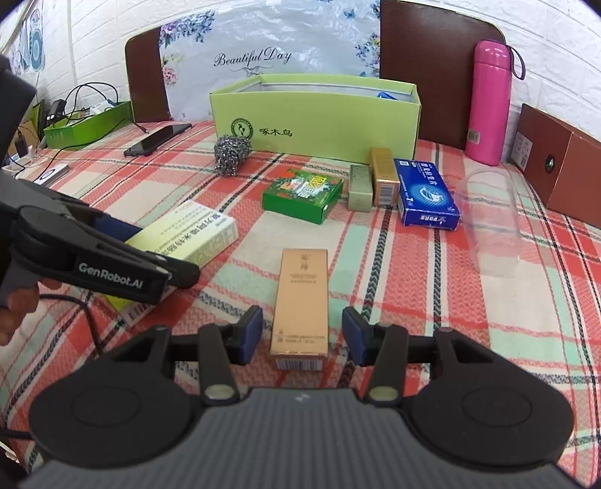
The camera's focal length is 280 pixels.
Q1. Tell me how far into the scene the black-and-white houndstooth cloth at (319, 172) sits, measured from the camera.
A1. I can't find the black-and-white houndstooth cloth in this picture.

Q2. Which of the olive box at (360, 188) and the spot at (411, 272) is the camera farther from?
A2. the olive box at (360, 188)

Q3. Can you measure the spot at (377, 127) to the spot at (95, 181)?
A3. approximately 0.427m

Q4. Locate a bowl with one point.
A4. This image doesn't seem to have a bowl in it.

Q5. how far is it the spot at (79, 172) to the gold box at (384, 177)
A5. approximately 0.527m

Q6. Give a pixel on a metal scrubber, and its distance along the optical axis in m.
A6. (231, 152), 0.311m

